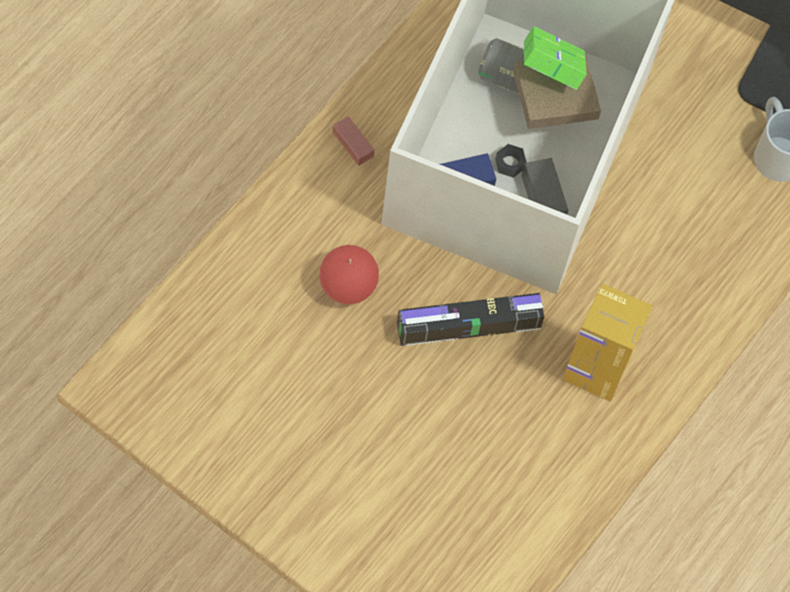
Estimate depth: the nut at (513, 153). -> 297 cm.
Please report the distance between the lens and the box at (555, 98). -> 292 cm.
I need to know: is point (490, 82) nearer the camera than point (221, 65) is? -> Yes.
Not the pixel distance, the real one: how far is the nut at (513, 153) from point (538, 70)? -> 15 cm.
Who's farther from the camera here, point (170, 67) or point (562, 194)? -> Point (170, 67).
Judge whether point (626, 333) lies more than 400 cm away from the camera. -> No.
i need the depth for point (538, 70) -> 288 cm.
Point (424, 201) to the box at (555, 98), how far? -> 26 cm.
